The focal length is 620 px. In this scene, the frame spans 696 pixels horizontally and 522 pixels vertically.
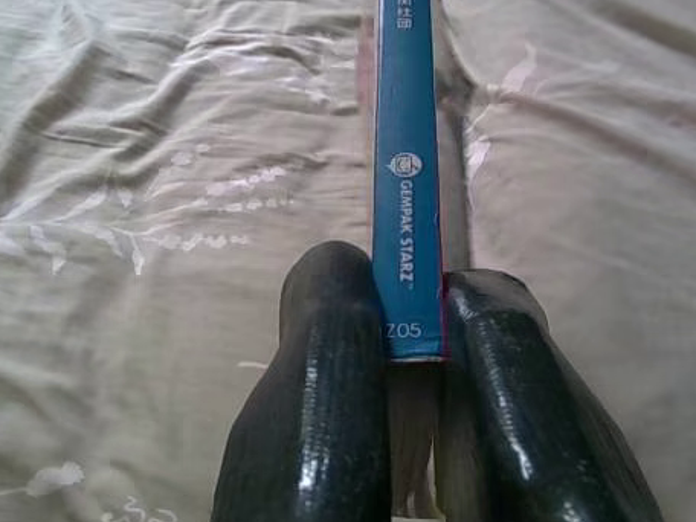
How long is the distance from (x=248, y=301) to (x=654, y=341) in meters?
0.251

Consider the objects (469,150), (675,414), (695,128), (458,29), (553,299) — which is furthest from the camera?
(458,29)

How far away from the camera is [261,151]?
1.686 feet

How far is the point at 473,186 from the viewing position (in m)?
0.416

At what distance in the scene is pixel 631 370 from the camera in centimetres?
28.5

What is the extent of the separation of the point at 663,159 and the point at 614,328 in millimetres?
129

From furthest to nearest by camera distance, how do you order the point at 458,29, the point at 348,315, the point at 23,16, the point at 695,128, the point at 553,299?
the point at 23,16 → the point at 458,29 → the point at 695,128 → the point at 553,299 → the point at 348,315

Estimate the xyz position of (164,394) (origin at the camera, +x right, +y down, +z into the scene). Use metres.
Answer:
(-0.112, 0.081, 0.378)

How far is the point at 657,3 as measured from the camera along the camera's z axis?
45.6 cm

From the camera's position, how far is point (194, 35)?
0.599m

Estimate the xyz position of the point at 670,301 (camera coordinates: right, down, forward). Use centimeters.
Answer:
(16.2, 2.0, 30.7)

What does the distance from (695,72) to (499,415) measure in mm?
434

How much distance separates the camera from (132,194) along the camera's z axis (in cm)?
48.0

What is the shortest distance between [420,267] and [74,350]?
1.194ft

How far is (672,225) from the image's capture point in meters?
0.336

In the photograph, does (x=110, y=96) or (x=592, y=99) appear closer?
(x=592, y=99)

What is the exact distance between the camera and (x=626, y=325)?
0.299 metres

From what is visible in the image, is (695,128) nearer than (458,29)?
Yes

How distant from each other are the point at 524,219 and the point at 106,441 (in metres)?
0.277

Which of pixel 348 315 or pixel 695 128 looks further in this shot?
pixel 695 128

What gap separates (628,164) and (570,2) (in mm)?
176

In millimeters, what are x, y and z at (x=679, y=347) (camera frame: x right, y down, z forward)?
(158, 41, 291)

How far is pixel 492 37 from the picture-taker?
0.475 meters
